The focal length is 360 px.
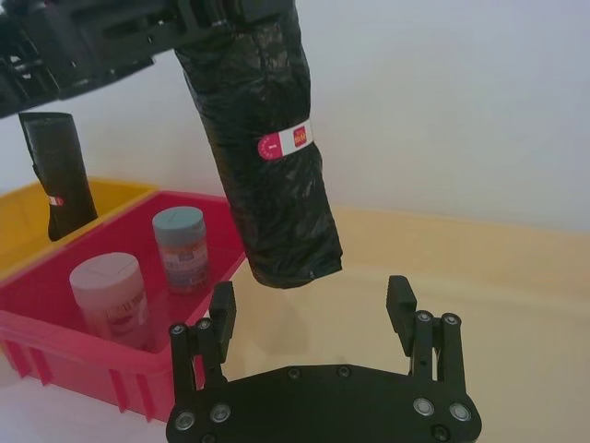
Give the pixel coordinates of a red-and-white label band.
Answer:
[287, 141]

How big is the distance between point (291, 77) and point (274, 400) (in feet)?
0.36

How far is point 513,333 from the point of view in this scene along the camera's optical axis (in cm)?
32.7

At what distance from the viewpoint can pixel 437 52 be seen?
32.0 cm

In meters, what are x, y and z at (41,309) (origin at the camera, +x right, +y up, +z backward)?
(-0.218, -0.076, -0.312)

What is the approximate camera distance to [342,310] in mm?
362

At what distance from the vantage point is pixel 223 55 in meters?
0.12

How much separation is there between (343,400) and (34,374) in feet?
0.93

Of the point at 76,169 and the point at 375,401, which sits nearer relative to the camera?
the point at 375,401

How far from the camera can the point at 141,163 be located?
506 millimetres

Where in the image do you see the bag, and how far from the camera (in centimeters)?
(273, 165), 14.7 centimeters

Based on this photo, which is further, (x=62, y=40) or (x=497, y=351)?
(x=497, y=351)

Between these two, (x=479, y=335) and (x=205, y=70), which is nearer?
(x=205, y=70)

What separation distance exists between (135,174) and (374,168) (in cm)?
33.7

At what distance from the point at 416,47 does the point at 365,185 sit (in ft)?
0.49

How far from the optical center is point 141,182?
0.52m

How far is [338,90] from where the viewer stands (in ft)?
1.22

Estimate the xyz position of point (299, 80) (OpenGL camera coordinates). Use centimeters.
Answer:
(0.2, 5.3, -13.7)

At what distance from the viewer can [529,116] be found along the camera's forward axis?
32.1 centimetres
